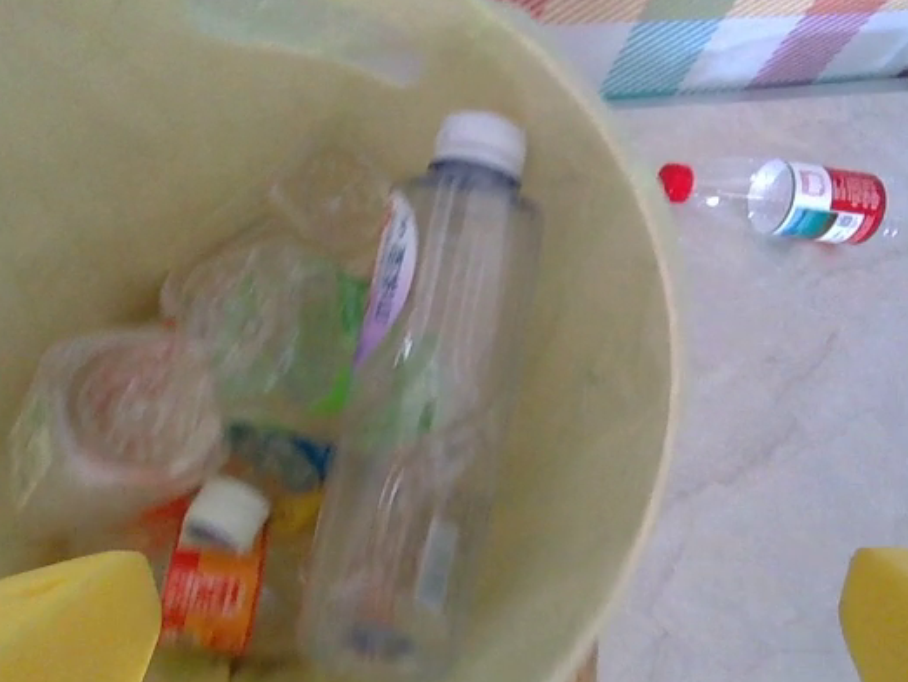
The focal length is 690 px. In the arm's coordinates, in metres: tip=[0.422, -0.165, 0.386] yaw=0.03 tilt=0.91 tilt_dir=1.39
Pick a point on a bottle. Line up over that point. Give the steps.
Bottle: at (411, 481)
Where the gripper would land: (388, 615)
Gap right in the image ≈ 0.004 m
Gap up in the image ≈ 0.039 m
Image right, in the arm's axes = (cos(yaw), sin(yaw)) = (cos(0.03), sin(0.03)) = (1.000, 0.030)
Image up, in the arm's axes = (-sin(yaw), cos(yaw)) = (-0.030, 1.000)
Move = gap right × image right + gap up × image up = 0.004 × (1.000, 0.030) + 0.039 × (-0.030, 1.000) = (0.003, 0.039) m
Goal = tip + move = (0.422, -0.165) + (0.003, 0.039) = (0.425, -0.126) m
Length of the move = √(0.003² + 0.039²) = 0.039 m
Lined up before the move (within 0.02 m)? 0.039 ≥ 0.02, so no
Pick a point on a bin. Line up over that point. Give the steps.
Bin: at (148, 56)
Where the gripper would land: (388, 615)
Gap right in the image ≈ -0.100 m
Gap up in the image ≈ 0.190 m
Image right, in the arm's axes = (cos(yaw), sin(yaw)) = (cos(0.03), sin(0.03)) = (1.000, 0.030)
Image up, in the arm's axes = (-sin(yaw), cos(yaw)) = (-0.030, 1.000)
Move = gap right × image right + gap up × image up = -0.100 × (1.000, 0.030) + 0.190 × (-0.030, 1.000) = (-0.106, 0.187) m
Goal = tip + move = (0.422, -0.165) + (-0.106, 0.187) = (0.316, 0.022) m
Length of the move = √((-0.106)² + 0.187²) = 0.215 m
Lined up before the move (within 0.02 m)? 0.215 ≥ 0.02, so no
